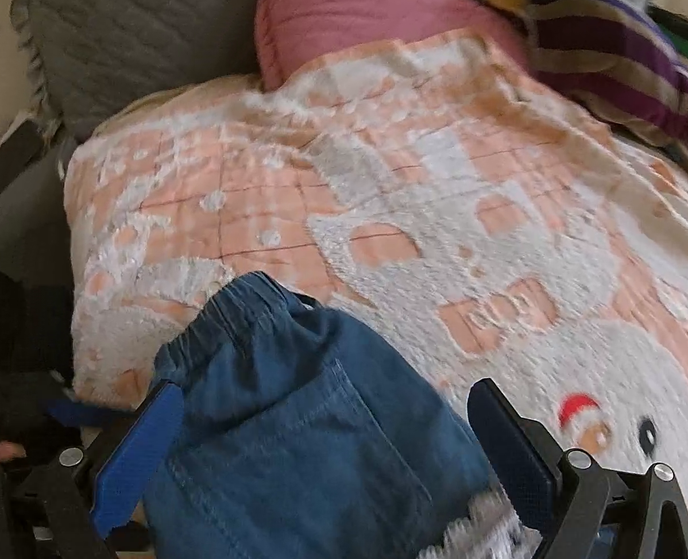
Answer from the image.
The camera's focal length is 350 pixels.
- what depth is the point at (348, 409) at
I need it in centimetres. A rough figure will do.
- 17 centimetres.
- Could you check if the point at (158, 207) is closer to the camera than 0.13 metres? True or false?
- False.
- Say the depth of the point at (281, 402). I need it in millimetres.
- 158 millimetres.
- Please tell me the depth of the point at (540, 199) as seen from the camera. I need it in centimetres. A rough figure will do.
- 33 centimetres.
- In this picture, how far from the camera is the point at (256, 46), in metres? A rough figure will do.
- 0.45 metres.
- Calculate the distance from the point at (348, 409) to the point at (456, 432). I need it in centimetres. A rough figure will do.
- 6 centimetres.
